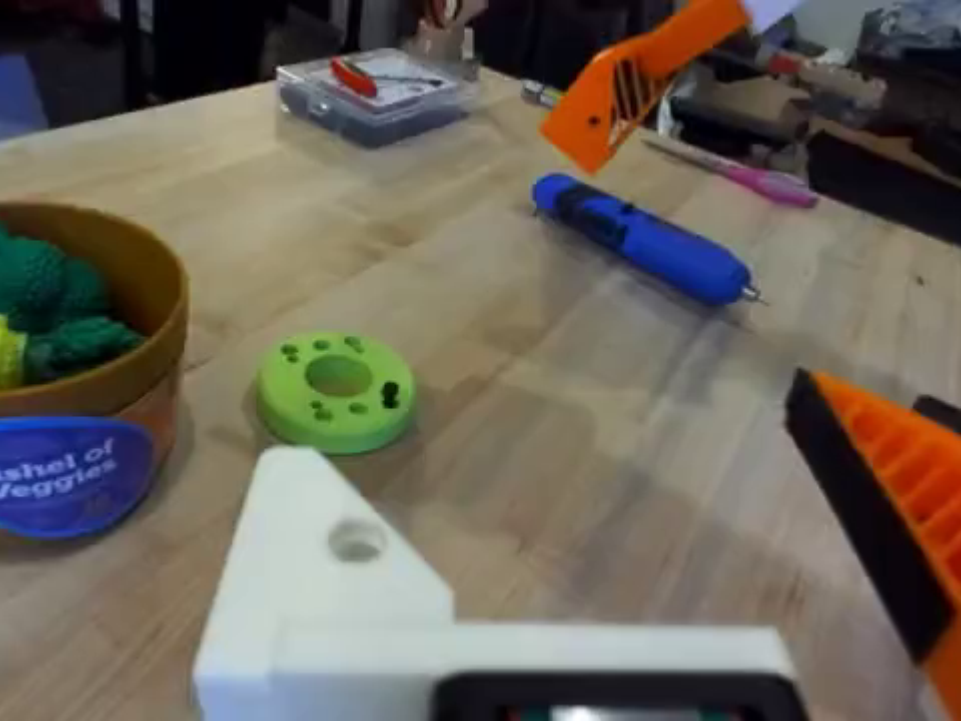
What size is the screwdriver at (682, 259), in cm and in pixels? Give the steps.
Real span ≈ 21.7 cm
Edge pixels: (536, 186), (761, 299)
Span in pixels = √((761 − 536)² + (299 − 186)²) = 252 px
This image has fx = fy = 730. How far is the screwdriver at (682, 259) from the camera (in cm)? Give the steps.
Distance = focal length × real span ÷ span in pixels = 730 × 21.7 ÷ 252 = 62.9 cm
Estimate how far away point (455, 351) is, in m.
0.48
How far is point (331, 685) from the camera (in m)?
0.09
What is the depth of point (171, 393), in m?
0.31
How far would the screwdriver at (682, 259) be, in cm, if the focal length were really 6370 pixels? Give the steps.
Distance = focal length × real span ÷ span in pixels = 6370 × 21.7 ÷ 252 = 548.5 cm
